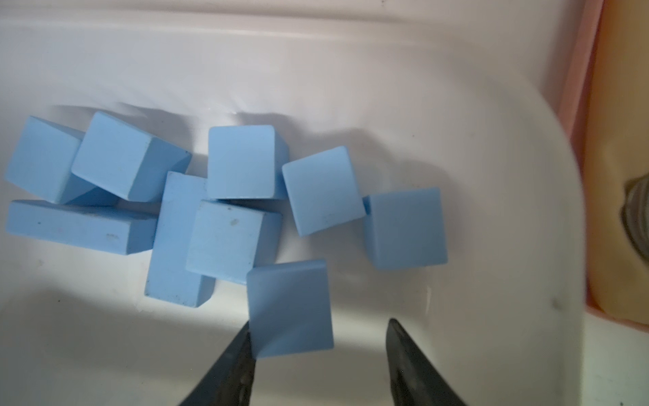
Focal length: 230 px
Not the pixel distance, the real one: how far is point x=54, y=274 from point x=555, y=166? Approx. 23.5 cm
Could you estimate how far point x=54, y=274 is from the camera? Approx. 13.1 cm
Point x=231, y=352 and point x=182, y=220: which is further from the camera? Point x=182, y=220
